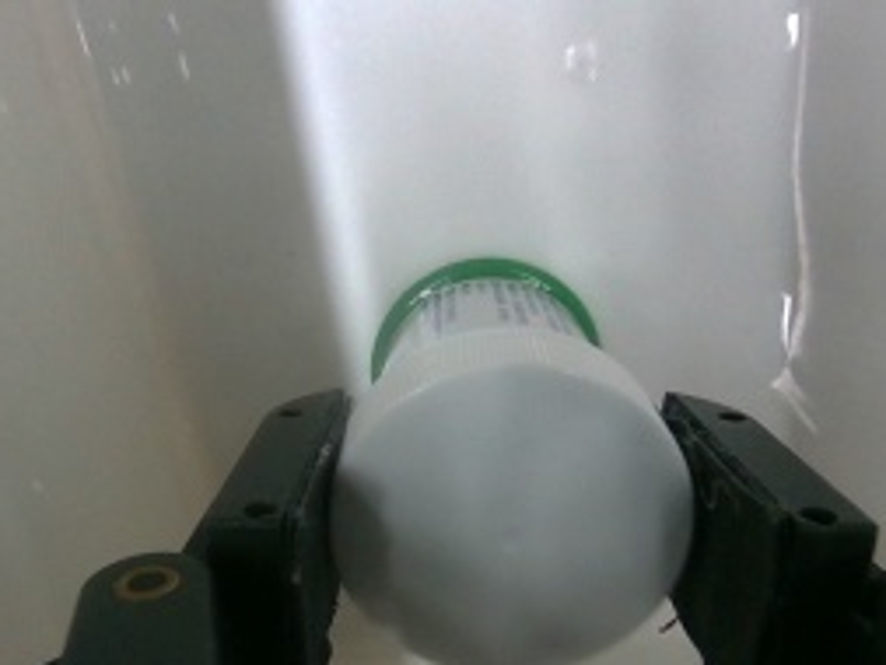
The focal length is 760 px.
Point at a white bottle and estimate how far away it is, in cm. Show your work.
Pixel: (513, 516)
Opposite edges: (343, 583), (633, 380)
Apparent size = sqrt((633 - 343)^2 + (583 - 380)^2) = 354 px
Physical size ≈ 4.0 cm
Distance = focal length * physical size / apparent size = 760 * 4.0 / 354 = 8.6 cm
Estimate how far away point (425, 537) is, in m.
0.085
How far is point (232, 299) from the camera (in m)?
0.133
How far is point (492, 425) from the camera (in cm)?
8.1
